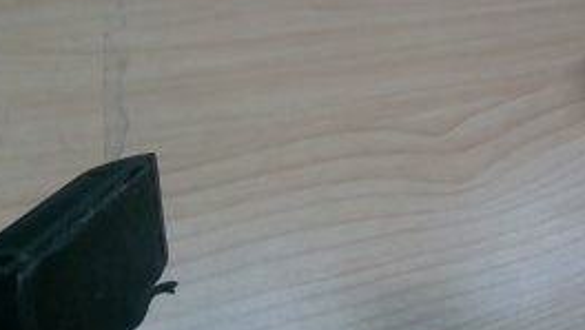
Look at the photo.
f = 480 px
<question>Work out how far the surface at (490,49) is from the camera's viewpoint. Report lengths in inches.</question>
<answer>8.8 in.</answer>
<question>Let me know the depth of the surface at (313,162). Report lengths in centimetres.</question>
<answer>17.8 cm.</answer>
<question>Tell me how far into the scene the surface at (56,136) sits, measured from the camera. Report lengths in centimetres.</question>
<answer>19.6 cm.</answer>
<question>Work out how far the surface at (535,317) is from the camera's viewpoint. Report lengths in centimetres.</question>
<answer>12.9 cm.</answer>
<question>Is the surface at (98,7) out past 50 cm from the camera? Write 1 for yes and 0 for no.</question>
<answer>0</answer>
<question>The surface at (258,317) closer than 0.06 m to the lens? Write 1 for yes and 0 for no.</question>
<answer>0</answer>
